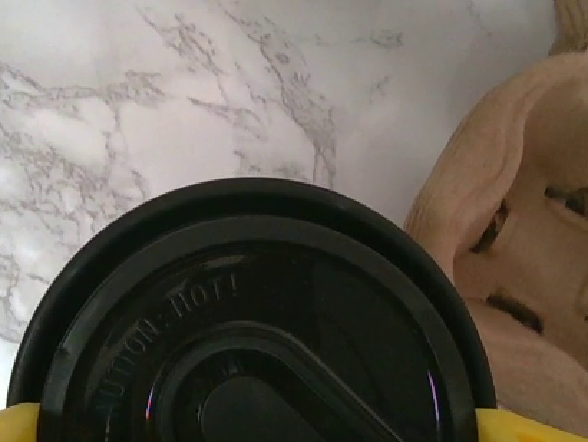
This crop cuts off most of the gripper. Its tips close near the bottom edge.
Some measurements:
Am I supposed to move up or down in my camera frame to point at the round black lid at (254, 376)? up
